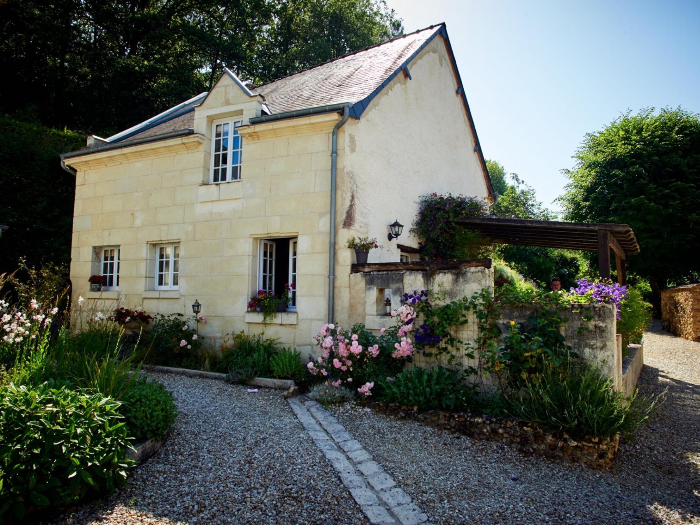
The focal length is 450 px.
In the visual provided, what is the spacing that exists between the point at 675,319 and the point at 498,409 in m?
14.8

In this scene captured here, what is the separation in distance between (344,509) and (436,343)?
9.30 ft

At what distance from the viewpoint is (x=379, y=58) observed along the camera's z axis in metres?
9.92

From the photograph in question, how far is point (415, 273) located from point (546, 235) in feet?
16.2

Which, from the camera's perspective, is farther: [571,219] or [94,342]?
[571,219]

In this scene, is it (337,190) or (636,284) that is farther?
(636,284)

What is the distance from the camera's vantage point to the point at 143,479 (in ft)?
11.5

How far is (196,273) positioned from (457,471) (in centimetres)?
606

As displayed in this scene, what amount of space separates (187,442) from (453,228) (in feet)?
21.7

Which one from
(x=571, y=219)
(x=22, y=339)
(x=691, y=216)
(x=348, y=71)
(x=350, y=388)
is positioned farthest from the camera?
(x=571, y=219)

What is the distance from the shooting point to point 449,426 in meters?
4.91

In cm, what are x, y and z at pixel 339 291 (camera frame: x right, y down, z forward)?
(-17, 47, 715)

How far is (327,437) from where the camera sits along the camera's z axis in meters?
4.56

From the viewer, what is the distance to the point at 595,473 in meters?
4.15

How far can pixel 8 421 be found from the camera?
301 centimetres

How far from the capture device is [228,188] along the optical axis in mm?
8228

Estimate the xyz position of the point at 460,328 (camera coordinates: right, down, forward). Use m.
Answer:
(1.40, 0.85, 5.74)

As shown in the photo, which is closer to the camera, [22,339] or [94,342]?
[22,339]

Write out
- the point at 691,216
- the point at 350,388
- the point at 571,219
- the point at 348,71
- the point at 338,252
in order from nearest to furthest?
1. the point at 350,388
2. the point at 338,252
3. the point at 348,71
4. the point at 691,216
5. the point at 571,219

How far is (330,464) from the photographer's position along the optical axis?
3914mm

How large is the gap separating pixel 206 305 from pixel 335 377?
3.32m

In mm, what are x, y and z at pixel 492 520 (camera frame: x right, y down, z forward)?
(1017, 1837, 3211)

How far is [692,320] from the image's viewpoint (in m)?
14.0
